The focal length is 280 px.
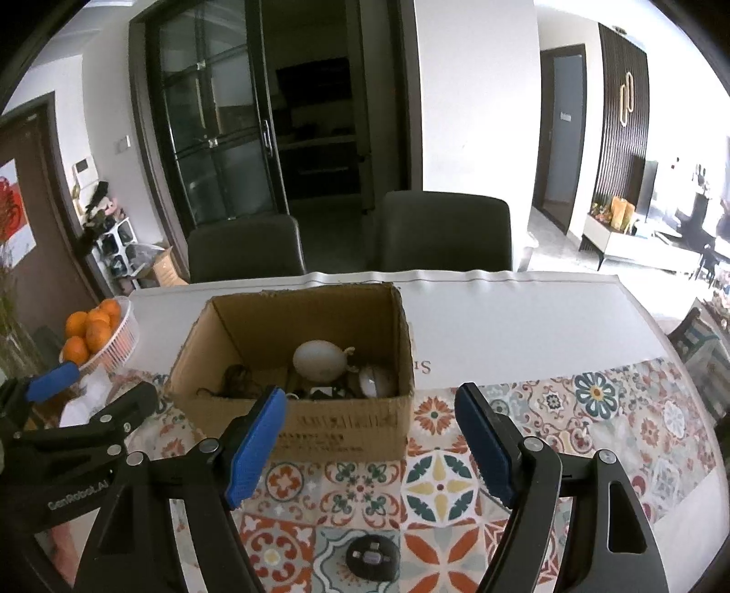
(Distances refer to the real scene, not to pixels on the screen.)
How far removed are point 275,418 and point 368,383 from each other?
9.73 inches

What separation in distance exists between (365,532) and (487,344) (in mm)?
329

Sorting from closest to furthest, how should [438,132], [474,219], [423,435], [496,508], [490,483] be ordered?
1. [490,483]
2. [496,508]
3. [423,435]
4. [474,219]
5. [438,132]

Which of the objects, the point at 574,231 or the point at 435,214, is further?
the point at 574,231

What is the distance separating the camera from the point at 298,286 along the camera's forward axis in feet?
1.907

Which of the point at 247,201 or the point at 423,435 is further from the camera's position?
the point at 247,201

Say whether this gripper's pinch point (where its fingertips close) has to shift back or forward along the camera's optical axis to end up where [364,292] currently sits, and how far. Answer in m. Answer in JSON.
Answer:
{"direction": "forward", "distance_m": 0.181}

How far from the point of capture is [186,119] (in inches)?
40.98

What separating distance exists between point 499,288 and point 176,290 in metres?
0.789

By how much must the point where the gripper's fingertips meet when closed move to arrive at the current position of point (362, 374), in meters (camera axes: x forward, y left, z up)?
(0.226, 0.010, -0.041)

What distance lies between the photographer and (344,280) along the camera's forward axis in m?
0.586

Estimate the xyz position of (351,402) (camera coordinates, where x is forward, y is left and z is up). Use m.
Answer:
(0.201, 0.014, -0.065)

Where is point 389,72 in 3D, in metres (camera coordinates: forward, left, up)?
(1.015, -0.102, 1.209)

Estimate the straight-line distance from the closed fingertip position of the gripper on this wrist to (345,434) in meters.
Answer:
0.132

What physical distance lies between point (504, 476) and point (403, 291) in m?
0.489

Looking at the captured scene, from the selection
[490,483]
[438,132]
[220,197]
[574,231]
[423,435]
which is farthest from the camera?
[574,231]

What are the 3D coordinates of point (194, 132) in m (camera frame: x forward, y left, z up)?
(1.107, 0.984, 1.020)

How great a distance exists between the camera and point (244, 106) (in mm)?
1039

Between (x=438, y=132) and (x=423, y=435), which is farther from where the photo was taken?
(x=438, y=132)

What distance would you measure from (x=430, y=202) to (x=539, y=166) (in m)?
3.125

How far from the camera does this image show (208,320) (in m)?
0.300

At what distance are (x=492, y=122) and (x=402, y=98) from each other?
45.1 cm

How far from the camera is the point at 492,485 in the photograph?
7.2cm

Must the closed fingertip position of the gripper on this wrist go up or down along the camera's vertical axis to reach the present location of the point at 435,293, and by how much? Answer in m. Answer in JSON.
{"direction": "up", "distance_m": 0.077}

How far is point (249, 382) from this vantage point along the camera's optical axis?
1.099 ft

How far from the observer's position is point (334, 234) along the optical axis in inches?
91.99

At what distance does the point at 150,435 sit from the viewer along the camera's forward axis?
1.033 ft
